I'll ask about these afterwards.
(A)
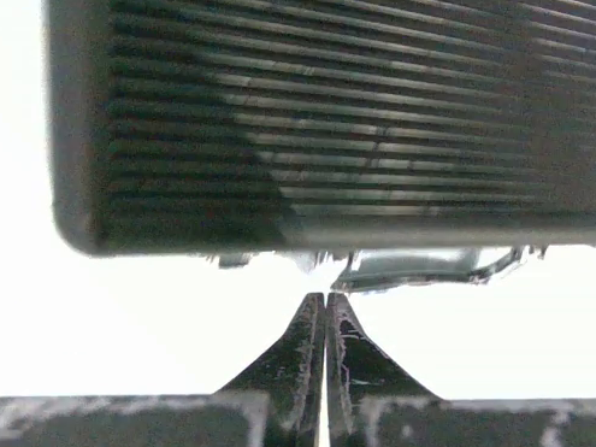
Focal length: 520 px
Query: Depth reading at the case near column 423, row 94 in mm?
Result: 164
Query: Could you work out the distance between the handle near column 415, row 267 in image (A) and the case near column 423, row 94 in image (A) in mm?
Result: 110
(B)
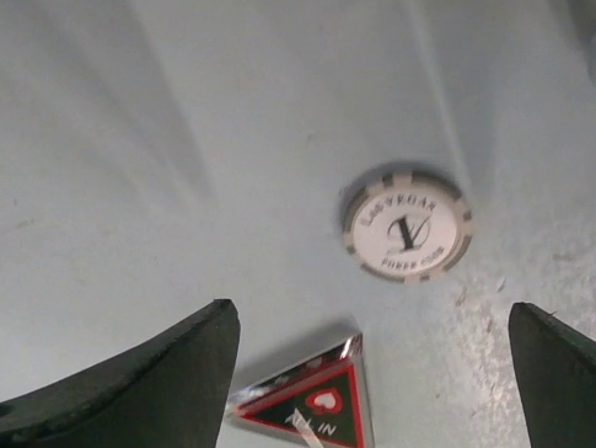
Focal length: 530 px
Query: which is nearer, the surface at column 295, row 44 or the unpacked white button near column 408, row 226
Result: surface at column 295, row 44
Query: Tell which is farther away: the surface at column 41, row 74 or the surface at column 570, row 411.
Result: surface at column 41, row 74
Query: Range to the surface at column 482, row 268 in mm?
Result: 168
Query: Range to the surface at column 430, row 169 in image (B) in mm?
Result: 150
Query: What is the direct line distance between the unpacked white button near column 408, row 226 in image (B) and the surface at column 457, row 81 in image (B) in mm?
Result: 47
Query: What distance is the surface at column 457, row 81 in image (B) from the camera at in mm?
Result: 135
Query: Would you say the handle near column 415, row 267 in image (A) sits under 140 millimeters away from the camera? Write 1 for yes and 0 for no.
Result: 0
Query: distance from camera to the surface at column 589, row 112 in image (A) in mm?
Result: 191
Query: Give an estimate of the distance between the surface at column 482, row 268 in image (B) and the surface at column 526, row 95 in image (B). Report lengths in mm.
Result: 59
